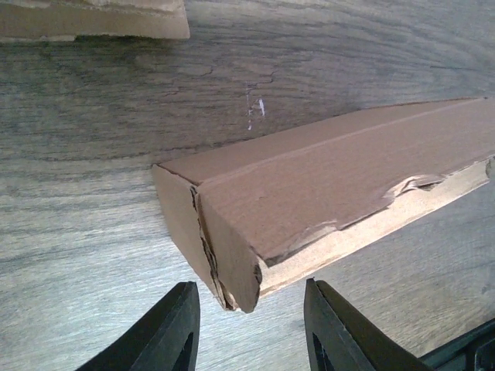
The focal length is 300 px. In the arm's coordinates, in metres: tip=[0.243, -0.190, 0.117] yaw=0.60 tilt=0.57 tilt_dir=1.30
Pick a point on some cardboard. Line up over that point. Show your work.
Cardboard: pixel (264, 210)
Spot straight below the gripper: (250, 296)
Error right in the image ≈ 0.002 m
Error up in the image ≈ 0.028 m
Image right, in the arm's axes = (cos(yaw), sin(yaw)) = (cos(0.60), sin(0.60)) = (0.825, 0.565)
Image up, in the arm's axes = (-sin(yaw), cos(yaw)) = (-0.565, 0.825)
Move = error right × image right + error up × image up = 0.002 × (0.825, 0.565) + 0.028 × (-0.565, 0.825) = (-0.014, 0.024) m
Goal = tip + move = (0.243, -0.190) + (-0.014, 0.024) = (0.229, -0.166) m
Length of the move = √((-0.014)² + 0.024²) = 0.028 m
Lined up to begin with (within 0.02 m)? 0.028 ≥ 0.02, so no
